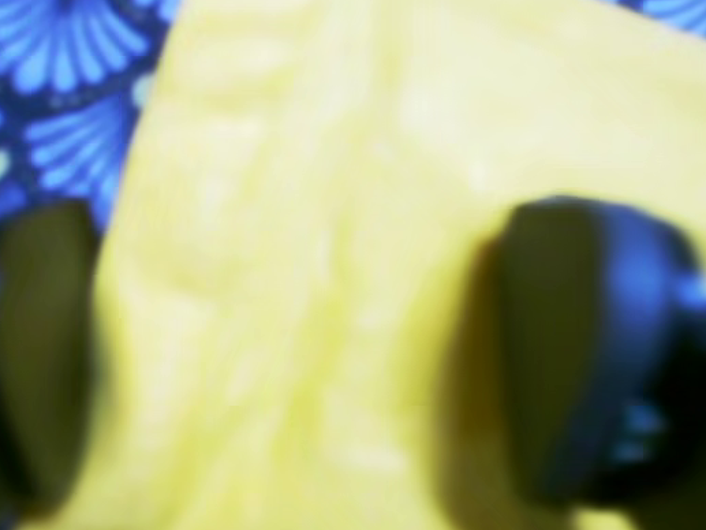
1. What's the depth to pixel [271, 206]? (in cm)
12 cm.
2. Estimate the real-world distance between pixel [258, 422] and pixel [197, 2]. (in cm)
7 cm.
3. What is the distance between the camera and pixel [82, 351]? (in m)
0.10 m.
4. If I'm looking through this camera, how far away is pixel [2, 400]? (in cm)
8 cm.
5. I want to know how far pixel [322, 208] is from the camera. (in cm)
12 cm.
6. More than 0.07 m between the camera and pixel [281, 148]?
Yep.
